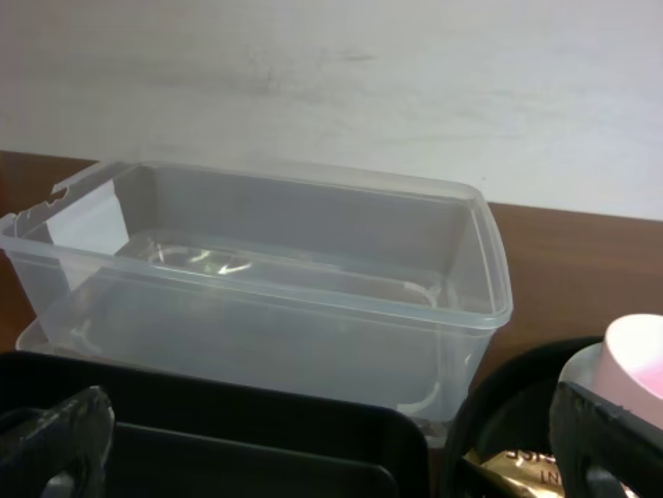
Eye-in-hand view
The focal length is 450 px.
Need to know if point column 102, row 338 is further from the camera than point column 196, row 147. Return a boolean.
false
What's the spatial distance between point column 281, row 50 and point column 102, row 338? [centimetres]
40.9
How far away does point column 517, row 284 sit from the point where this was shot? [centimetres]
45.5
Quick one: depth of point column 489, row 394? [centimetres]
30.6
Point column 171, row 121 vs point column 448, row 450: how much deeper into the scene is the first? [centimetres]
35.9
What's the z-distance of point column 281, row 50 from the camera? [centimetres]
55.7
